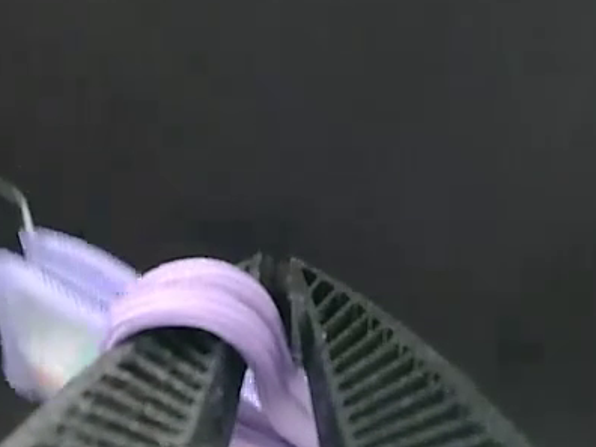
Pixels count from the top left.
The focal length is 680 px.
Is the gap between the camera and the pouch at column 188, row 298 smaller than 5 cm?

no

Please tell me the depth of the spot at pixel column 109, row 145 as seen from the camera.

about 29.5 cm

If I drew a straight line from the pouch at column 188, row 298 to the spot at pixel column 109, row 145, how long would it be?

about 19.6 cm

